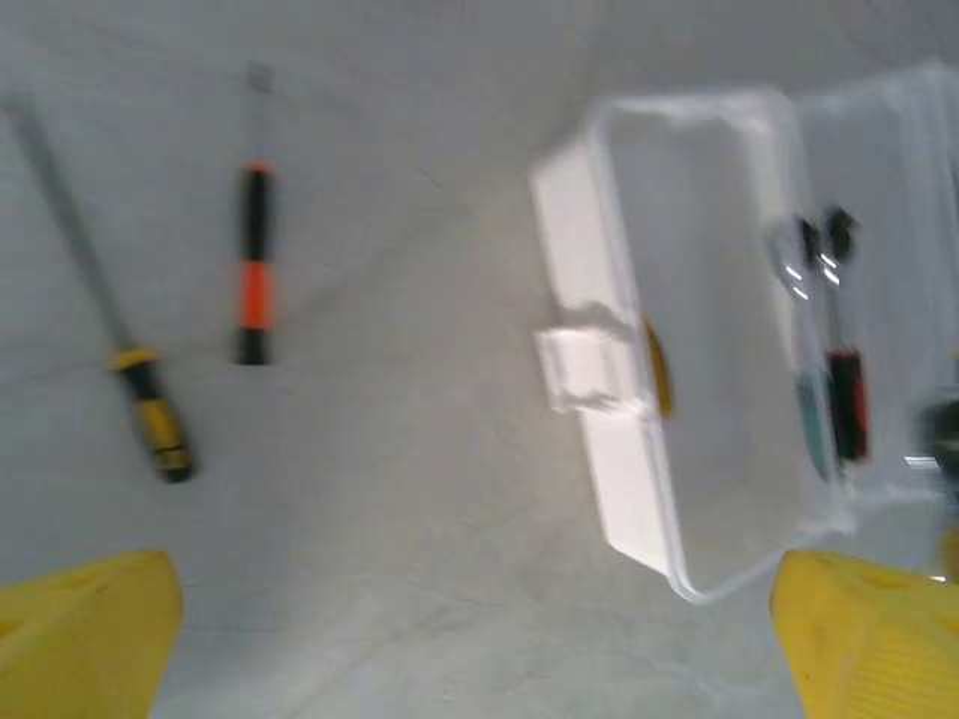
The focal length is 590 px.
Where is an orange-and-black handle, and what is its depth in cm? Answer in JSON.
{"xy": [258, 179], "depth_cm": 27.8}
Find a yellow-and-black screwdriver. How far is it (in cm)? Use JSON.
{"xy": [135, 363], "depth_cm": 25.4}
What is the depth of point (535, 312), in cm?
35.0
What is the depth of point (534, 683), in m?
0.350
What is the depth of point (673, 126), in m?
0.324
